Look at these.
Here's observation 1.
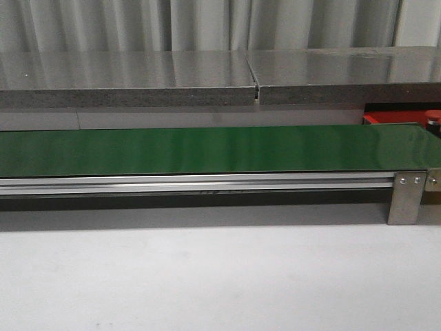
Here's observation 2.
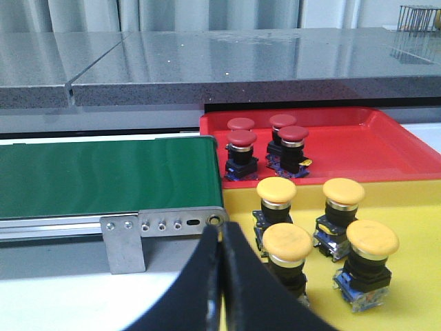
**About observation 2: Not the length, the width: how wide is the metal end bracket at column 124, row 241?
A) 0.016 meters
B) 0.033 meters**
B

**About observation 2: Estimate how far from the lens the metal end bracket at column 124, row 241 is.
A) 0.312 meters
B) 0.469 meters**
A

